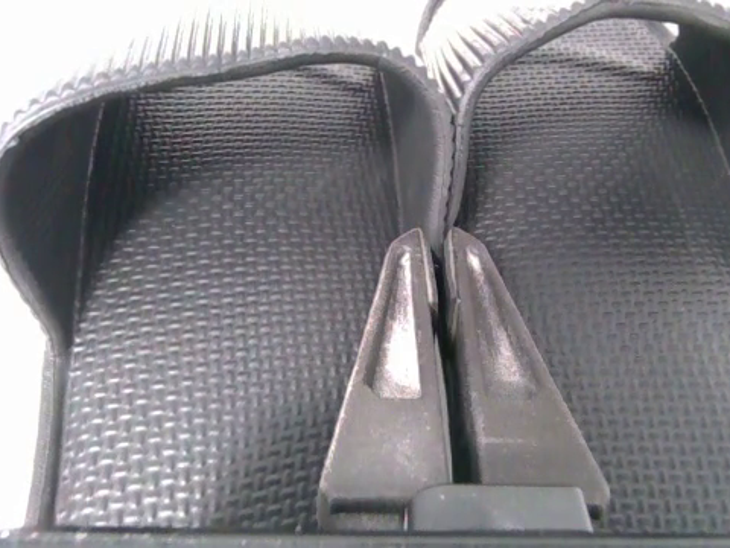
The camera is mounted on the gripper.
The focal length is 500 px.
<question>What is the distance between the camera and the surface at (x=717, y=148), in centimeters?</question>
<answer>24.8 centimeters.</answer>
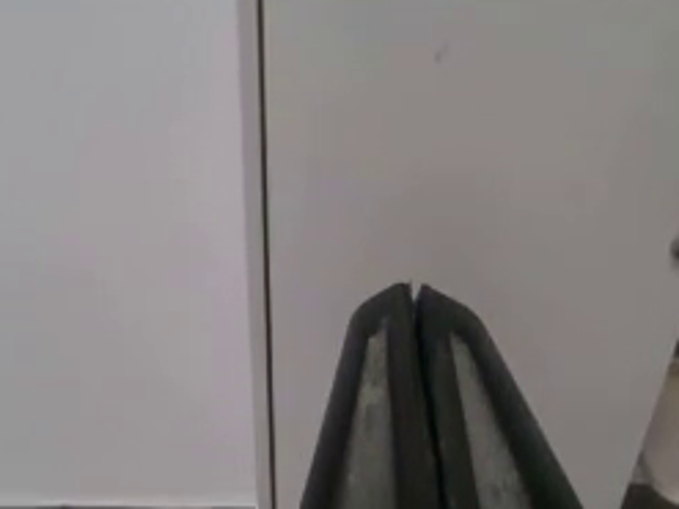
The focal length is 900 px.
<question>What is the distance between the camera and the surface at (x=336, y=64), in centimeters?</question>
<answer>40.9 centimeters.</answer>
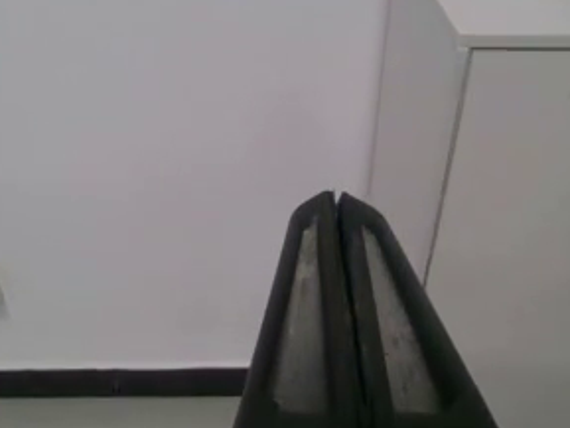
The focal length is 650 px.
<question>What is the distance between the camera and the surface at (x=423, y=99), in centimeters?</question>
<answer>54.2 centimeters.</answer>
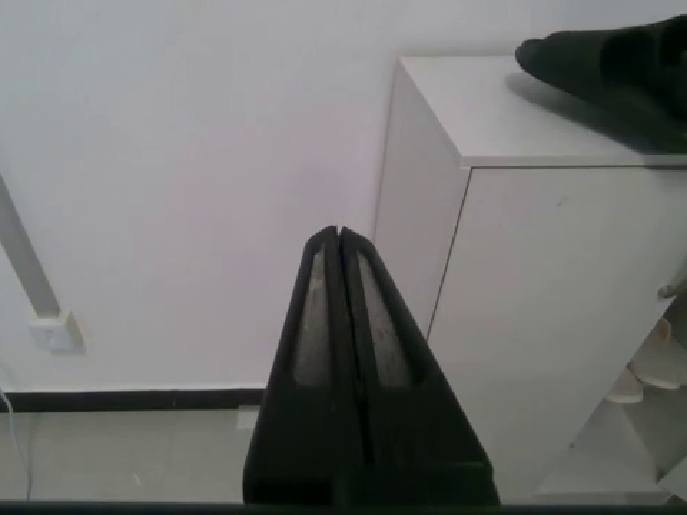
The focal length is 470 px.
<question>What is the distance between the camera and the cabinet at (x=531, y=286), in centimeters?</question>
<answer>44.5 centimeters.</answer>
